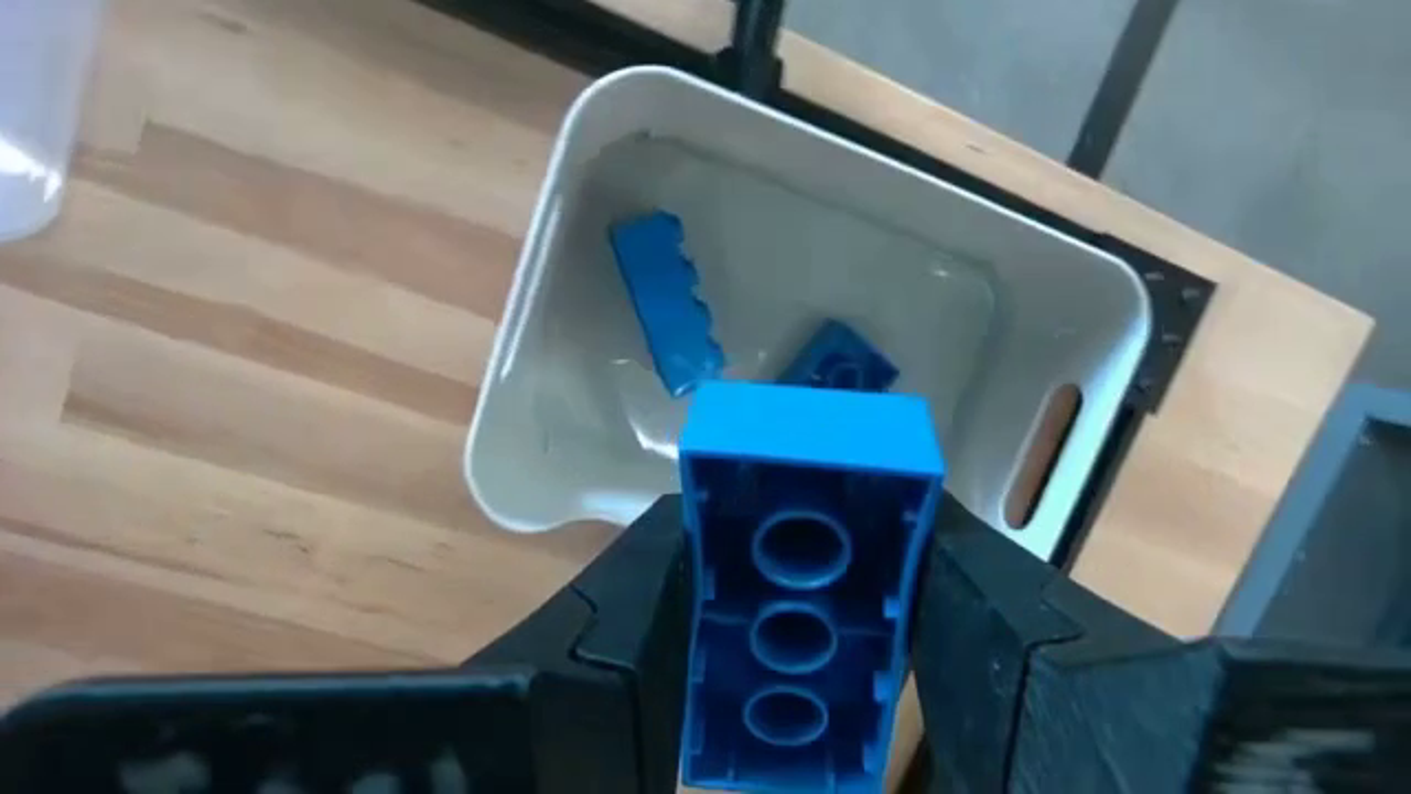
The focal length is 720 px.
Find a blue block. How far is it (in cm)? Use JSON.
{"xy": [653, 265], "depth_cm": 25.1}
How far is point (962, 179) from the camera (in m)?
0.29
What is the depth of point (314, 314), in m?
0.26
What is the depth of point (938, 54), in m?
1.10
